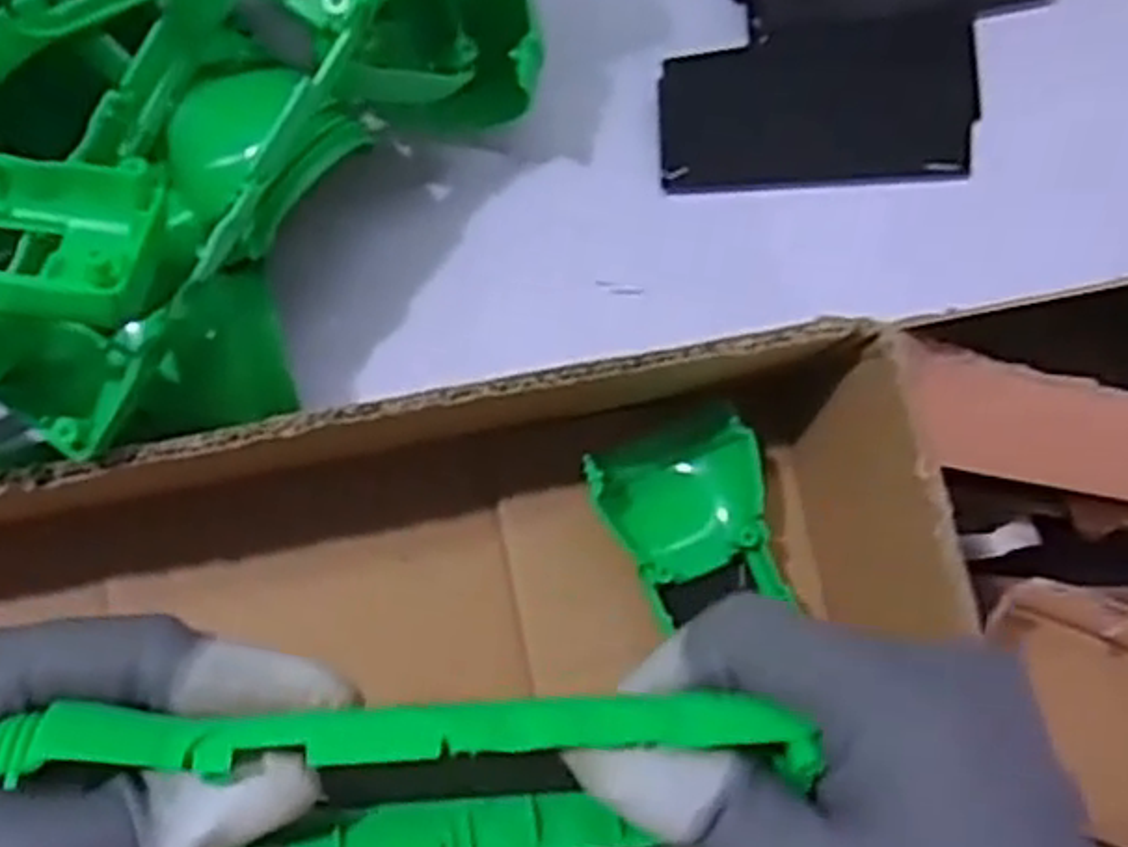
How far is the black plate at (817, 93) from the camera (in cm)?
33.7
